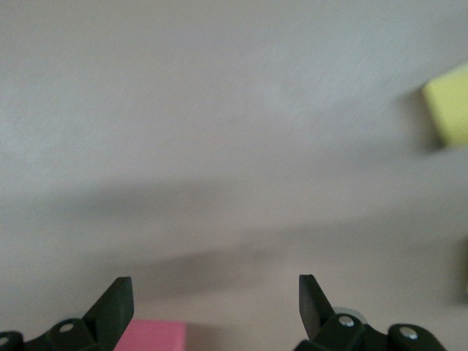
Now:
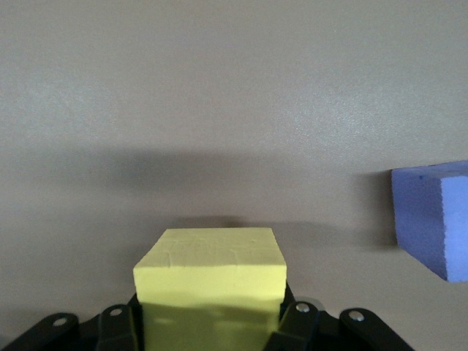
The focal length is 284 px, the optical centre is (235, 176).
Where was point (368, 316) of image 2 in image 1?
on the gripper
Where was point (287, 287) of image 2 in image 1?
on the gripper
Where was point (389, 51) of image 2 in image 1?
out of view
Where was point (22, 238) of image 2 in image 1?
[215, 139]
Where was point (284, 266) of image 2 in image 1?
moved
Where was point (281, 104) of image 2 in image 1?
out of view
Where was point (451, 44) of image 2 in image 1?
out of view
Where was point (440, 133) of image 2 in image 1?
out of view
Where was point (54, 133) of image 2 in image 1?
[232, 29]
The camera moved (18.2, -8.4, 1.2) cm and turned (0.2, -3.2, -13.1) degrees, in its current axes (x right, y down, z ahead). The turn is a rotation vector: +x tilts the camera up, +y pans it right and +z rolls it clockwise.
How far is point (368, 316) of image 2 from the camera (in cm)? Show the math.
Match in image 1: it moves with the camera, so can't triangulate
Depth by eye: about 10.4 cm
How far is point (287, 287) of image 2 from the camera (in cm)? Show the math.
Match in image 1: it moves with the camera, so can't triangulate
Depth by eye: about 13.4 cm
